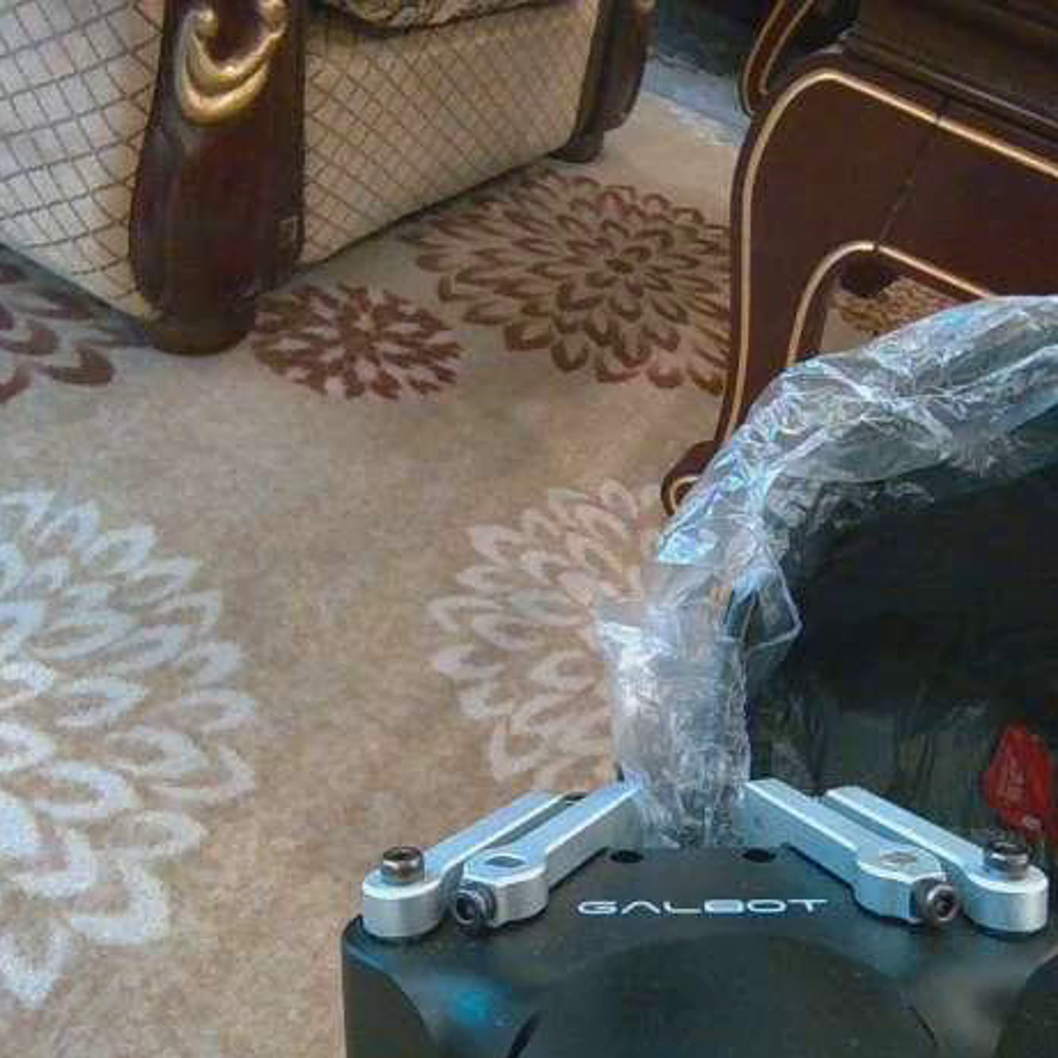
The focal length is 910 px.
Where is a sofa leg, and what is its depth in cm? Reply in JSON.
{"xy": [170, 333], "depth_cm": 84.0}
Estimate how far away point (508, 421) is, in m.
0.929
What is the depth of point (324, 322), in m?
0.969
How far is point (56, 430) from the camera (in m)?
0.756
